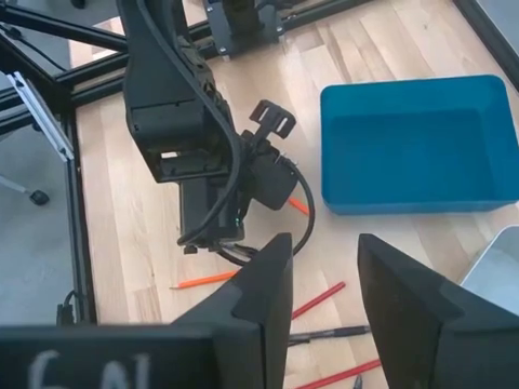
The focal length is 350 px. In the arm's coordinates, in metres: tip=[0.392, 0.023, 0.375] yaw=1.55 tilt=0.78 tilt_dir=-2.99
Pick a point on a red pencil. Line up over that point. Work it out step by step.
Red pencil: at (353, 372)
Going straight down, the gripper lands at: (355, 324)
Gap right in the picture ≈ -0.006 m
Gap up in the picture ≈ -0.056 m
Picture right, in the arm's axes = (cos(yaw), sin(yaw)) = (cos(1.55), sin(1.55)) = (0.021, 1.000)
Picture up, in the arm's axes = (-sin(yaw), cos(yaw)) = (-1.000, 0.021)
Move = gap right · picture right + gap up · picture up = -0.006 · (0.021, 1.000) + (-0.056) · (-1.000, 0.021) = (0.056, -0.007) m
Goal = tip + move = (0.392, 0.023) + (0.056, -0.007) = (0.448, 0.016) m
Length of the move = √(0.056² + (-0.007)²) = 0.056 m
Already lined up (within 0.02 m)? 0.056 ≥ 0.02, so no
